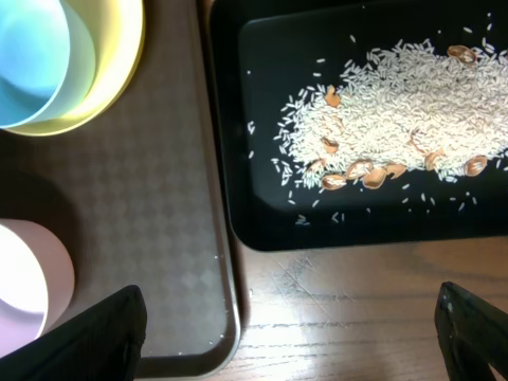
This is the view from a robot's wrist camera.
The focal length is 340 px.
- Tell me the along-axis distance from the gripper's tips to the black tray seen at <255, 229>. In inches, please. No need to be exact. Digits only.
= 7
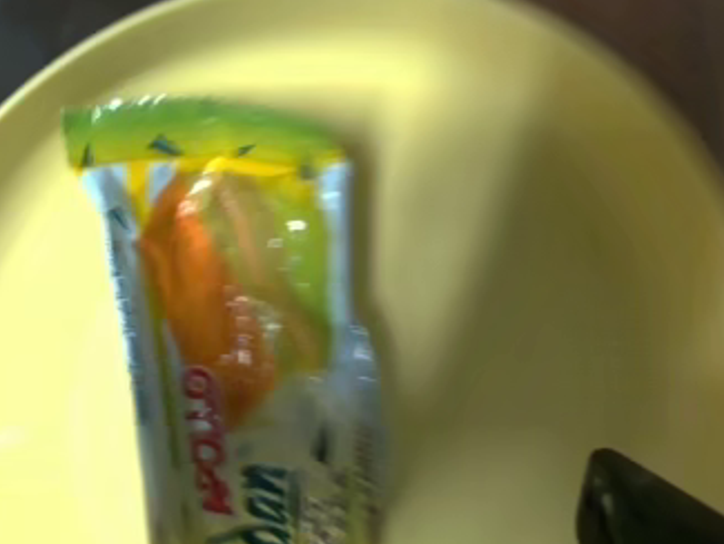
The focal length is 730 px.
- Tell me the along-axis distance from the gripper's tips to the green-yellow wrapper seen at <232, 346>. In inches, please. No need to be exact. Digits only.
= 2
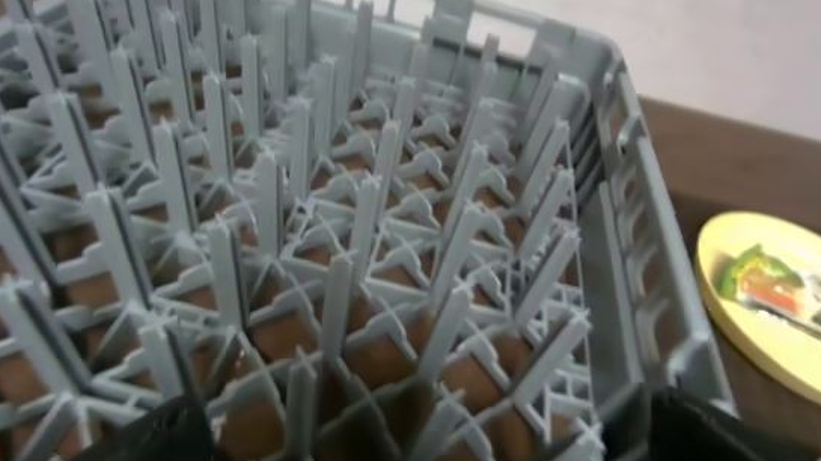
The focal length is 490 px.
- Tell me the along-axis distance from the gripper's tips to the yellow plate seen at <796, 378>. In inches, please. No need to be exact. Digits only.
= 7
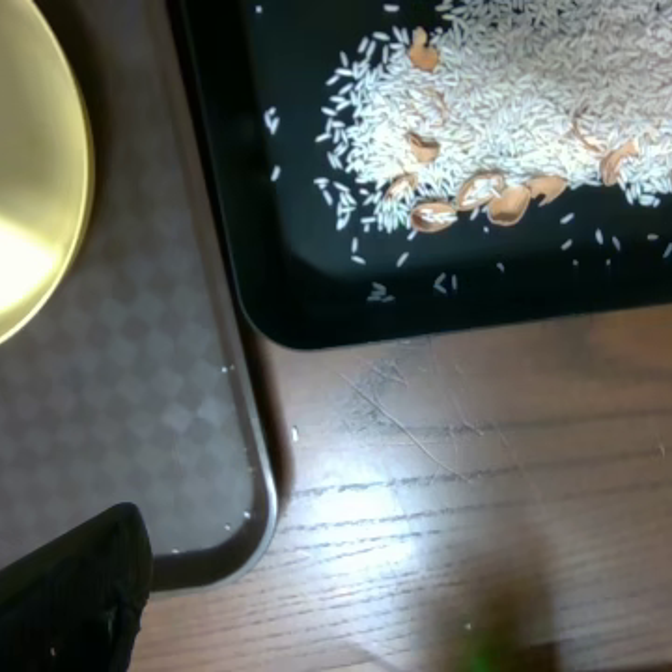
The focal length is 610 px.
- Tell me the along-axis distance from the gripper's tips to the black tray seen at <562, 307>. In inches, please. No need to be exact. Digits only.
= 6
